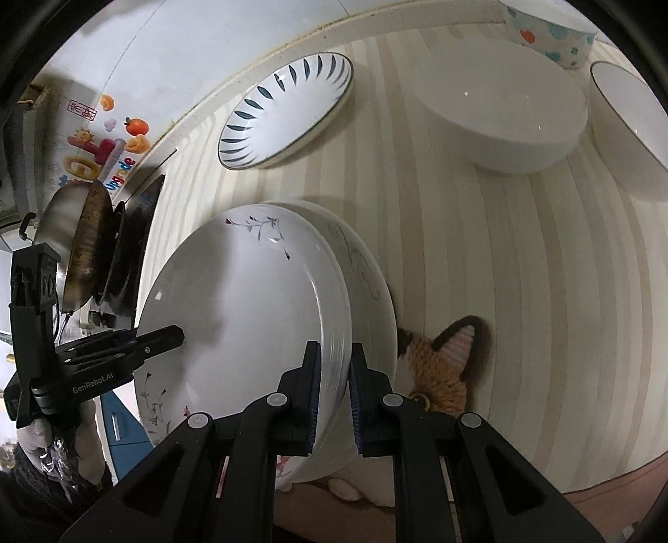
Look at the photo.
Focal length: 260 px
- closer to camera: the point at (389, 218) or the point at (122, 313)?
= point at (389, 218)
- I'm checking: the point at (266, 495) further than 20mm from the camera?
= Yes.
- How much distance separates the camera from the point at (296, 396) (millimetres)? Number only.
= 79
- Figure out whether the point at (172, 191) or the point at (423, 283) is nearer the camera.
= point at (423, 283)
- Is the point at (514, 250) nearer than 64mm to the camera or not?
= No.
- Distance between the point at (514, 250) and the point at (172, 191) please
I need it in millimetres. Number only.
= 481
